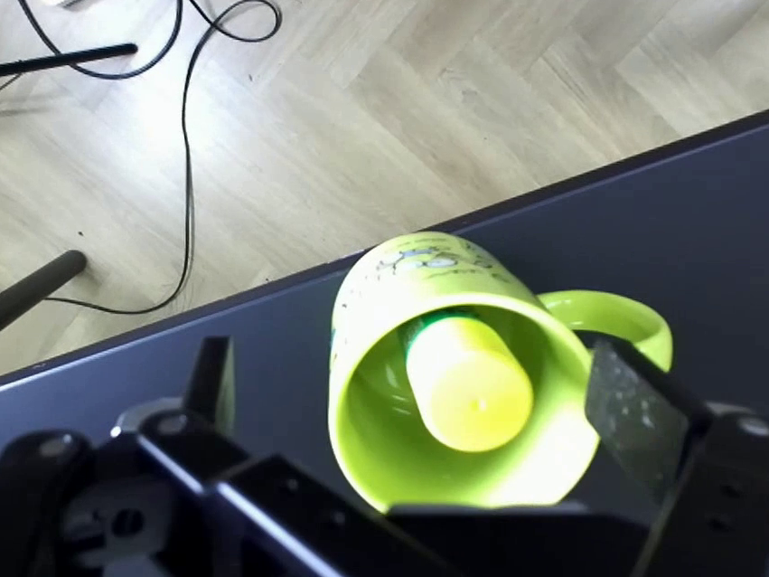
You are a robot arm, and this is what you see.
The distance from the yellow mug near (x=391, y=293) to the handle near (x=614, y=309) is 3.7 inches.
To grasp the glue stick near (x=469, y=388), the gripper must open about 1.2 inches.
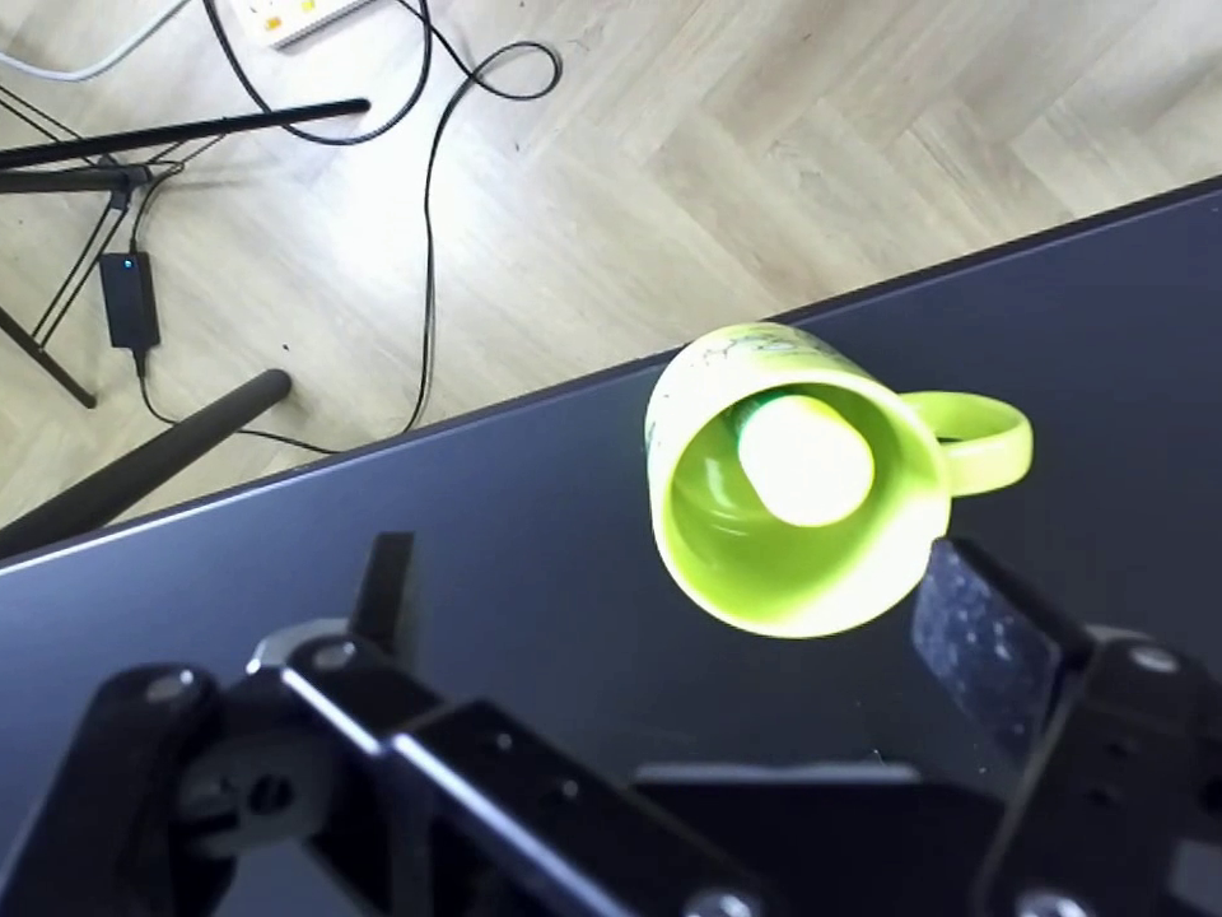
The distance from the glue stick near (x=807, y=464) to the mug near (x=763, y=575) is 2.9 inches.
